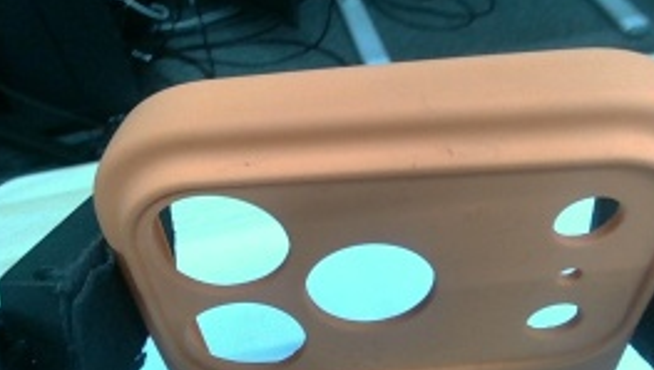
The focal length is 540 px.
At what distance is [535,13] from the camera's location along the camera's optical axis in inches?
60.94

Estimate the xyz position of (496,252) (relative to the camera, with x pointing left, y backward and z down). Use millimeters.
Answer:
(-21, -68, 8)

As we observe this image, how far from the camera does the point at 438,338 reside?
80 millimetres

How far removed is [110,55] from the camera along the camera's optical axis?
120.5cm

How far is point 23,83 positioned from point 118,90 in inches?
7.74

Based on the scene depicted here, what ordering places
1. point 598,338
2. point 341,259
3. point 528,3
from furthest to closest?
point 528,3, point 341,259, point 598,338

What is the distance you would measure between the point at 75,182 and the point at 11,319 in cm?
33.5

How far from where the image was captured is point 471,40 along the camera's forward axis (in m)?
1.490

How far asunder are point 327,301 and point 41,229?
198 millimetres

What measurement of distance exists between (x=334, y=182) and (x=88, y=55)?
1274 millimetres

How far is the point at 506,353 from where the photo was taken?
0.271 ft

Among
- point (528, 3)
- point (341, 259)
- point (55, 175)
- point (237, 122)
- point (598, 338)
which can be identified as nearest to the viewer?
point (237, 122)

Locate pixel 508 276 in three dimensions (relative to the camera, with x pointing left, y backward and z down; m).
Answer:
(-0.024, -0.071, 0.012)

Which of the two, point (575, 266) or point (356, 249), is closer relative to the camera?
point (575, 266)

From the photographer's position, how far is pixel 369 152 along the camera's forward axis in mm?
59

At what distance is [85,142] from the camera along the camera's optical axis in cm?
132.2

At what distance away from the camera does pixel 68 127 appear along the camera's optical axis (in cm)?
129.6

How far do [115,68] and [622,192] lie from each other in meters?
1.308

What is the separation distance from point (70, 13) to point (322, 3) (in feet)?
2.548

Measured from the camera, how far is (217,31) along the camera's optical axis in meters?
1.598

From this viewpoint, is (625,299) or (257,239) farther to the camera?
(257,239)

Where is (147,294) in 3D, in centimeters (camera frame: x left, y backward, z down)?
(2.4, -7.4, 1.5)
